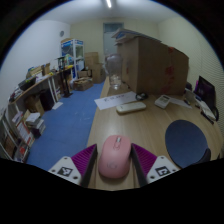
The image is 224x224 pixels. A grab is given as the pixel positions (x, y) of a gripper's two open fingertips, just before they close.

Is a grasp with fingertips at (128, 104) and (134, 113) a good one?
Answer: Yes

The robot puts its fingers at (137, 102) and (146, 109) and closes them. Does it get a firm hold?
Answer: No

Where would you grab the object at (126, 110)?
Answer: [[121, 104], [131, 116]]

